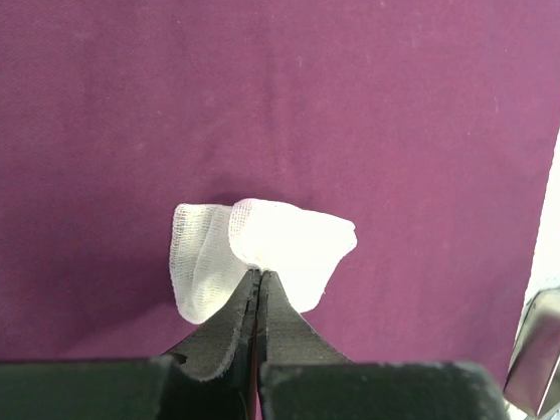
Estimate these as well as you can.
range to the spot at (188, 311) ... 15.3 cm
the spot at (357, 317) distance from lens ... 23.1 cm
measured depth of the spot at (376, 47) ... 17.7 cm
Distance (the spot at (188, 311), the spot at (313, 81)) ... 10.5 cm
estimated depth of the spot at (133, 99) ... 12.1 cm
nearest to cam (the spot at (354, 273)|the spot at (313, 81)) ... the spot at (313, 81)
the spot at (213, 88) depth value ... 13.6 cm
